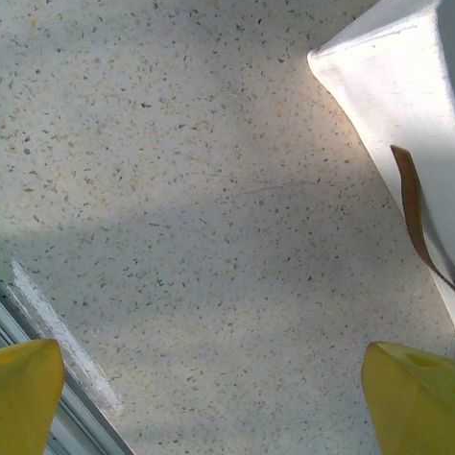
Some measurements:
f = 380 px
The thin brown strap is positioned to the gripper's right.
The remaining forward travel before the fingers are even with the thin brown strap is 166 millimetres.
